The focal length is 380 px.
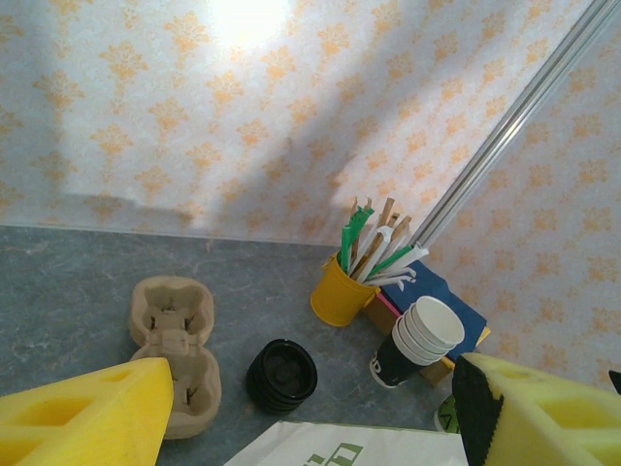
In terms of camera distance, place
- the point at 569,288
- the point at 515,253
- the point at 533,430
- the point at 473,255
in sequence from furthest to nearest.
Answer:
the point at 473,255 > the point at 515,253 > the point at 569,288 > the point at 533,430

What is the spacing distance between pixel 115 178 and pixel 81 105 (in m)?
0.129

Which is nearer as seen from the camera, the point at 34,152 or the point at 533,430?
the point at 533,430

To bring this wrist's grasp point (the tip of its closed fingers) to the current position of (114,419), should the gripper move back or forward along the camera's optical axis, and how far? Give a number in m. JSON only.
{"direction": "back", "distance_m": 0.024}

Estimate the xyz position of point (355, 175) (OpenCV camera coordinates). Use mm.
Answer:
(107, -126, 823)

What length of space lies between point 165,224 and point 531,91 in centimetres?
81.0

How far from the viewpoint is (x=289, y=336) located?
649 millimetres

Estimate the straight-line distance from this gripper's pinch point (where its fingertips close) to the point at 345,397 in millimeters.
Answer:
562

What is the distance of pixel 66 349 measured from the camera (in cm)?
48.3

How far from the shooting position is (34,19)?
1.486 feet

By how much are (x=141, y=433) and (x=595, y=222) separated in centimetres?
87.0

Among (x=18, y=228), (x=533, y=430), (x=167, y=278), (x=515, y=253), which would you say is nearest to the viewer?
(x=533, y=430)

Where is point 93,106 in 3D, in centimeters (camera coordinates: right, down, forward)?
(-30.3, -18.2, 54.0)

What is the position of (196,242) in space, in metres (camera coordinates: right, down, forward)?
(-0.208, 0.016, 0.727)

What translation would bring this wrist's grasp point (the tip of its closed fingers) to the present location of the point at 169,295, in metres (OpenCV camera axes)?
(-0.197, 0.054, 0.451)

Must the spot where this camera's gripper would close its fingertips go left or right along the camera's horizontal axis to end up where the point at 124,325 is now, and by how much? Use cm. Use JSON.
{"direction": "left", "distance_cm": 25.9}

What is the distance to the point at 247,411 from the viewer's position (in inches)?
20.54

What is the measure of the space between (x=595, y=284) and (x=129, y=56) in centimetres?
87.8

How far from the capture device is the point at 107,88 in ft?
1.744

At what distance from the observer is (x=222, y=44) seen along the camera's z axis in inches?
21.50

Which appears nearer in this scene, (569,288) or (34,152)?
(34,152)

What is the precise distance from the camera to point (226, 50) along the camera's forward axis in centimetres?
55.5

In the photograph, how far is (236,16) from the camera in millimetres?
527

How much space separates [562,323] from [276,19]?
0.768 metres

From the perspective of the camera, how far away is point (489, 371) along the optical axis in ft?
0.258

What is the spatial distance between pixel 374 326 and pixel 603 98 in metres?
0.618

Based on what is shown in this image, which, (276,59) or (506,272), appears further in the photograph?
(506,272)
